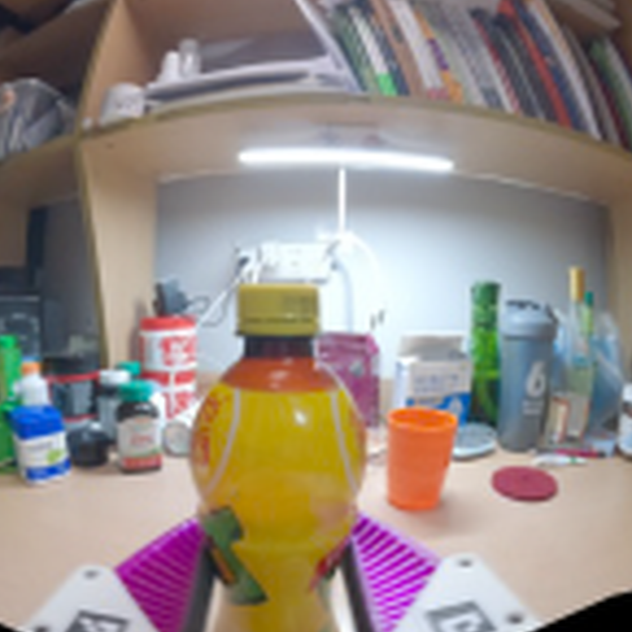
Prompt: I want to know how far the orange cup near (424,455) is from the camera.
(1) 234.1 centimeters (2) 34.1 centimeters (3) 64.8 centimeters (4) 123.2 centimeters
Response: 2

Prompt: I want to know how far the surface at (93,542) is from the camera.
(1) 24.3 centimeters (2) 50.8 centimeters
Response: 1

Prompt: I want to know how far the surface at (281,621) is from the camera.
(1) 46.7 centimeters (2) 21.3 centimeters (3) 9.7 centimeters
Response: 3

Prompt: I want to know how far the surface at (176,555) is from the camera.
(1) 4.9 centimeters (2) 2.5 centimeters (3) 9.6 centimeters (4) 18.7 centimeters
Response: 3

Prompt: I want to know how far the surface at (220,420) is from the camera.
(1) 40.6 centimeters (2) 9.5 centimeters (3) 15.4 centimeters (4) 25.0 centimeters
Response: 2

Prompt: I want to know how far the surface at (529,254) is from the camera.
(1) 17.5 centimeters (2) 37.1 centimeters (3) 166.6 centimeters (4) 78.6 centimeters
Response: 4

